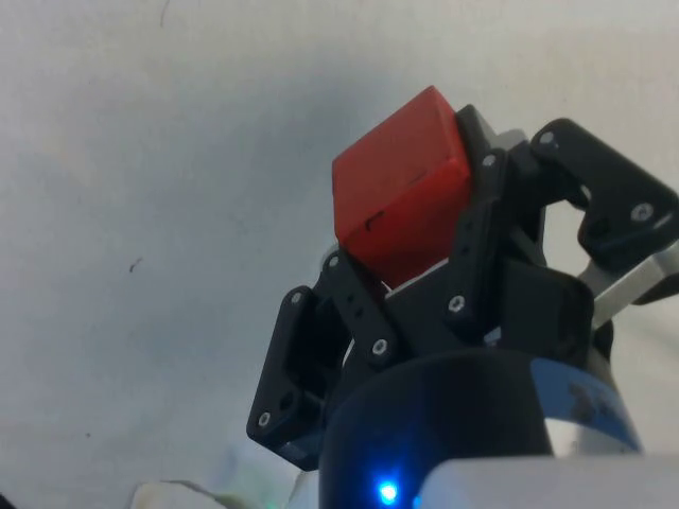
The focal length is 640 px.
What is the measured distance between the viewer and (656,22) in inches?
12.92

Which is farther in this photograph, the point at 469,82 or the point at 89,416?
the point at 89,416

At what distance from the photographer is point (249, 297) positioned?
1.490ft

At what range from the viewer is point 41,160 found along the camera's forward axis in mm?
368

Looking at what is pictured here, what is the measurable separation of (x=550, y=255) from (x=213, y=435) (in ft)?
1.073

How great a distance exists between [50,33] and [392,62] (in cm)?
16.9

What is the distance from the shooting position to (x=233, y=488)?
621 mm

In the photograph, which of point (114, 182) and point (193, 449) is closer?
point (114, 182)

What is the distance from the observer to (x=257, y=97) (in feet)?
1.136

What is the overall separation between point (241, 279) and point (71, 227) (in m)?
0.111

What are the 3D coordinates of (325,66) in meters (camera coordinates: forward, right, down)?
(0.336, -0.008, -0.104)

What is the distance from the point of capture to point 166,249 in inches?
16.49

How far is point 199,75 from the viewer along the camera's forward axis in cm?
33.7

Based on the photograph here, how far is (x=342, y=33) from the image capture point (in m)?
0.324

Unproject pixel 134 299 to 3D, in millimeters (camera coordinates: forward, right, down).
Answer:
(450, -144, 23)

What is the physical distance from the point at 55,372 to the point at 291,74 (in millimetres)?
313

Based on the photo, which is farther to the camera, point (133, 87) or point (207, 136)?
point (207, 136)

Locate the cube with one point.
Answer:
[402,183]
